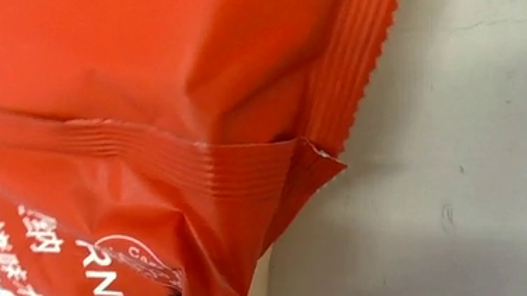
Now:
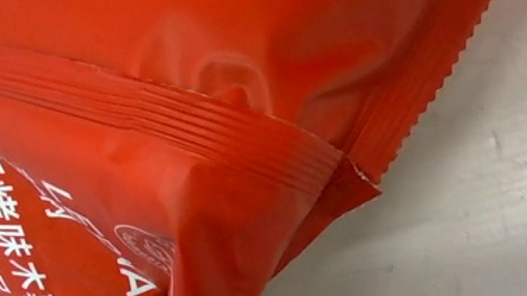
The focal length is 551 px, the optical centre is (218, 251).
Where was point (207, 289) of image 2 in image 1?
moved
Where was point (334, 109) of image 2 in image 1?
moved
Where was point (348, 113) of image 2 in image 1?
moved
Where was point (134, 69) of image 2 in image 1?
moved
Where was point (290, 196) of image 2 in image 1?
moved
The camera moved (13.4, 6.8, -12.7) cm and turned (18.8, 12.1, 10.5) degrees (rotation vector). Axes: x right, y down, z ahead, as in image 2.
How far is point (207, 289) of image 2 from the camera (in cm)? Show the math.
Match in image 1: it moved, so can't triangulate
Depth: about 10.9 cm
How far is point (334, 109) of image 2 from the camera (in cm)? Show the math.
Match in image 1: it moved, so can't triangulate
Depth: about 10.7 cm
